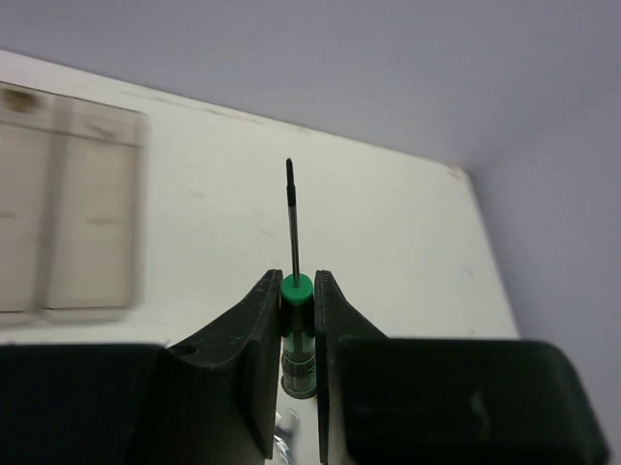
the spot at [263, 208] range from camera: 0.530 m
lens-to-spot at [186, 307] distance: 0.429 m
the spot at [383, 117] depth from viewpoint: 0.593 m
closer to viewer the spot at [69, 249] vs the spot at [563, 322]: the spot at [69, 249]
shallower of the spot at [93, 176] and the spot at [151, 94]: the spot at [93, 176]
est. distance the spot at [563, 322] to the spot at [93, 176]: 0.863 m
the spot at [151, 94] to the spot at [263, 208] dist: 0.214 m
